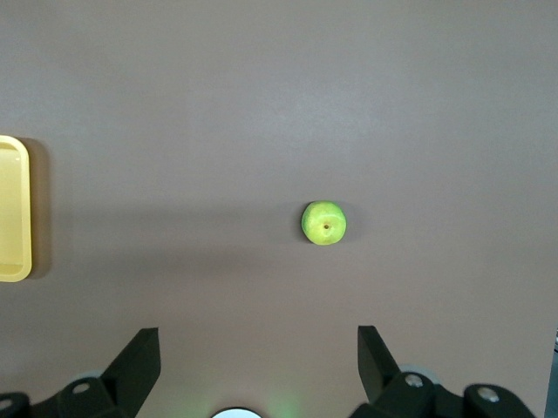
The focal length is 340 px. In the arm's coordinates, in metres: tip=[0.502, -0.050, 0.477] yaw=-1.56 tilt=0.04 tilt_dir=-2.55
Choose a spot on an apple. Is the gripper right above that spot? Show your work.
Apple: at (324, 224)
Where the gripper would land: (267, 204)
Error right in the picture ≈ 0.101 m
Error up in the picture ≈ -0.029 m
Picture right, in the arm's axes = (cos(yaw), sin(yaw)) = (cos(-1.56), sin(-1.56)) = (0.011, -1.000)
Picture up, in the arm's axes = (-sin(yaw), cos(yaw)) = (1.000, 0.011)
Move = error right × picture right + error up × picture up = 0.101 × (0.011, -1.000) + (-0.029) × (1.000, 0.011) = (-0.028, -0.101) m
Target = tip + move = (0.502, -0.050) + (-0.028, -0.101) = (0.474, -0.151) m
Length of the move = √((-0.028)² + (-0.101)²) = 0.105 m
Lined up (within 0.02 m)? 0.105 ≥ 0.02, so no
